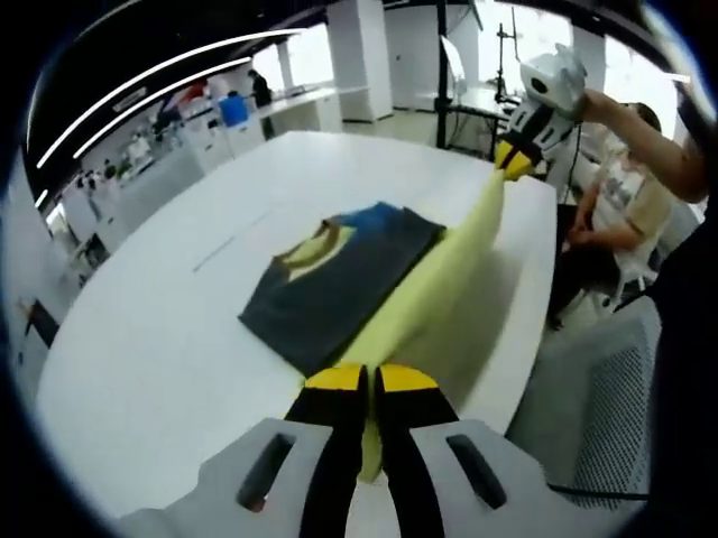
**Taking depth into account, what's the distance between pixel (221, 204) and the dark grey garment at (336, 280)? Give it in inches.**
19.0 in

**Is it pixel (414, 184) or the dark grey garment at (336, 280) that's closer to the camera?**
the dark grey garment at (336, 280)

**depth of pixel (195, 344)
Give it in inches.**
11.6 in

